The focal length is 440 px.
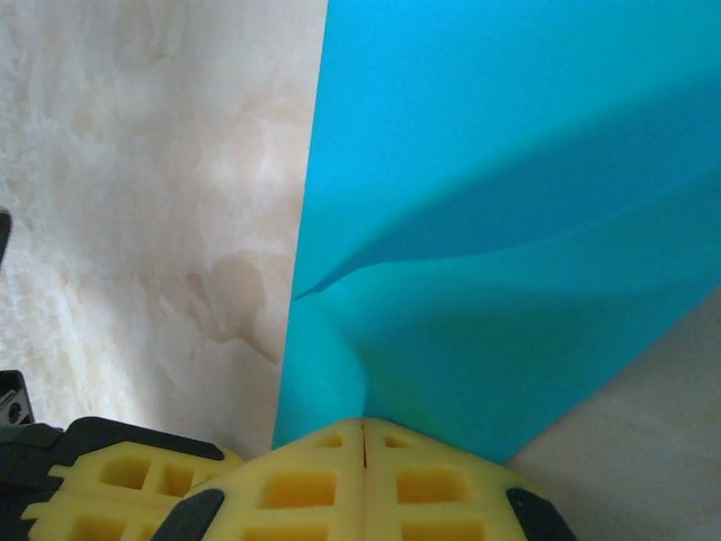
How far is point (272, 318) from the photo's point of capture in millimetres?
114

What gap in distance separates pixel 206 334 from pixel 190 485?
43 mm

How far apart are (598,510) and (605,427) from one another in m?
0.014

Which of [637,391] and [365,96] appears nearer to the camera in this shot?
[637,391]

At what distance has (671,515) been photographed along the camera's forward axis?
6.0 cm

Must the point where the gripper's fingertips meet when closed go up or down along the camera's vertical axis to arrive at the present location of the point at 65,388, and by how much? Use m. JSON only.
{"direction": "down", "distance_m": 0.030}

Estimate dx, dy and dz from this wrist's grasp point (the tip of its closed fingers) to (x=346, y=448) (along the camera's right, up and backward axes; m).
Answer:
(-0.003, 0.005, 0.016)

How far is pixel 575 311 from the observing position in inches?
2.47

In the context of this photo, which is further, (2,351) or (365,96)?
(2,351)

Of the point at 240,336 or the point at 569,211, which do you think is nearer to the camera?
the point at 569,211

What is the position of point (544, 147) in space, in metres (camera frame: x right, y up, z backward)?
(0.026, 0.018, -0.062)

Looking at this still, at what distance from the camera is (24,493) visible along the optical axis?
95mm

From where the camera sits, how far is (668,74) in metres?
0.052

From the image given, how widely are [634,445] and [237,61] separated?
11.2 centimetres

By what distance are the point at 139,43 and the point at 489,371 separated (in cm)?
14.3

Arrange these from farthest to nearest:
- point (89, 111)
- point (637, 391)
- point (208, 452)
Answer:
point (89, 111) > point (208, 452) > point (637, 391)

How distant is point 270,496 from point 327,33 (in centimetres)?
8.4

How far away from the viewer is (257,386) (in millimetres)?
122

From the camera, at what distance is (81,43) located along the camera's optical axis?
0.545 ft

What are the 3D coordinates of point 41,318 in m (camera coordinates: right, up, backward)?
(-0.194, -0.026, -0.267)

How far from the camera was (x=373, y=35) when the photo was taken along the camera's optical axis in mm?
79

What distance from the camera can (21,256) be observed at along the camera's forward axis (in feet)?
0.903

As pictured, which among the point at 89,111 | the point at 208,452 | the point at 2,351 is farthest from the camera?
the point at 2,351

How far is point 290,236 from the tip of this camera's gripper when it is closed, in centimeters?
4.9

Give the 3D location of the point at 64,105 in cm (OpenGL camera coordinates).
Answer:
(-12.7, 7.3, -18.8)

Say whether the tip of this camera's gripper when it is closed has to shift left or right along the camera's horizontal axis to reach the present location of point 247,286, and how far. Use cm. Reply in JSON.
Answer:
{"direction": "left", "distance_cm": 3.1}

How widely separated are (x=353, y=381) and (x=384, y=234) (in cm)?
3.2
